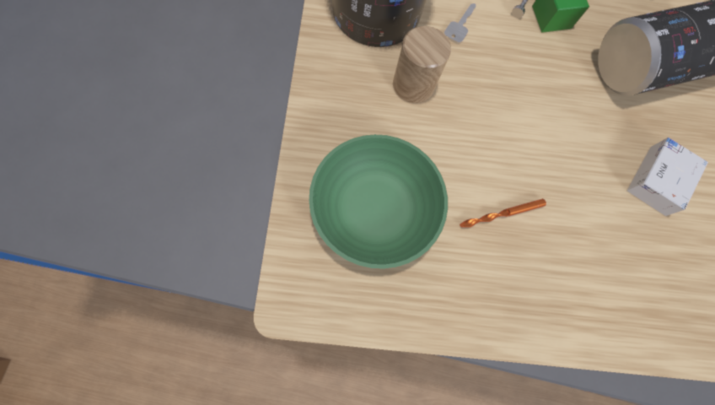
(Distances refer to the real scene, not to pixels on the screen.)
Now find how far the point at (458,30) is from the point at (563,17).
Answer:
About 9.8 centimetres
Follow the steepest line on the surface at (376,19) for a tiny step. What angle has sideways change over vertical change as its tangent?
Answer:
About 2 degrees
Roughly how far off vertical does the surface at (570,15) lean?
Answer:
About 0 degrees
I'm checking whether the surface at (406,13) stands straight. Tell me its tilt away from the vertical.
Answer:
About 3 degrees
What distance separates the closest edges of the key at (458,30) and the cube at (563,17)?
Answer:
About 5.8 centimetres
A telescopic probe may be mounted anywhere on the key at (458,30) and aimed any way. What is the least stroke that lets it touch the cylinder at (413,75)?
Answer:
About 4.3 centimetres
